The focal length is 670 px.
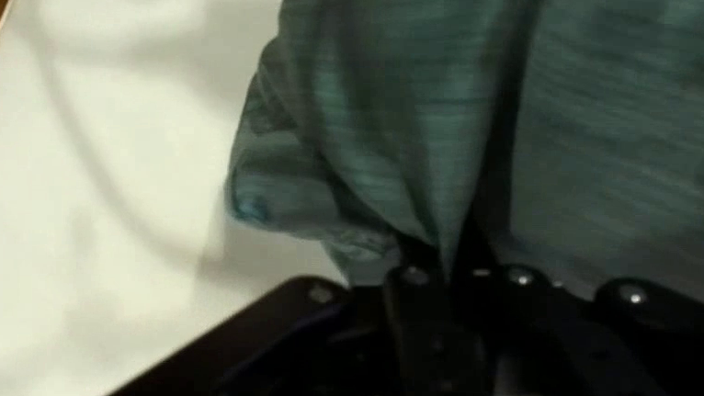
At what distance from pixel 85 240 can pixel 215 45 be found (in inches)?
3.77

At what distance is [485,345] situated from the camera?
0.437ft

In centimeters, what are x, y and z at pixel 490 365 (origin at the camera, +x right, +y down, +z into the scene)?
(2.6, 3.2, 13.2)

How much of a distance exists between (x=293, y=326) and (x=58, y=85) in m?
0.211

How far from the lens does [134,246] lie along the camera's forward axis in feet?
0.867

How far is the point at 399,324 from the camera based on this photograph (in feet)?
0.352

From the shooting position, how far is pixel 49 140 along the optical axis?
0.271 meters

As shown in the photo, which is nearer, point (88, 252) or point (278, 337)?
point (278, 337)

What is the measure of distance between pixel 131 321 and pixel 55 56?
116 millimetres

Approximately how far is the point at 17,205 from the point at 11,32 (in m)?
0.075

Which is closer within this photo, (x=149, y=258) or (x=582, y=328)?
(x=582, y=328)

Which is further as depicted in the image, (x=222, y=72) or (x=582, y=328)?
(x=222, y=72)

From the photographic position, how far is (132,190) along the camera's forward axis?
0.877 ft

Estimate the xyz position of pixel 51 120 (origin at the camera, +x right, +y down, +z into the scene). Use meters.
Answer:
(-0.125, -0.032, 0.272)

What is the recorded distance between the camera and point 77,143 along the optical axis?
27.1cm

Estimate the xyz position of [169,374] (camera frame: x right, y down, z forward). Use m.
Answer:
(-0.027, 0.026, 0.098)

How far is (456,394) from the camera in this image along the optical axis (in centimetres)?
9.1

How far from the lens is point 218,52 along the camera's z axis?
27.5 cm

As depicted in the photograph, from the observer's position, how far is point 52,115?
27.2 cm

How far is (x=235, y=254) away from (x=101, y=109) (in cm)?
8.3

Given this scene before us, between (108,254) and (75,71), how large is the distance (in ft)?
0.259
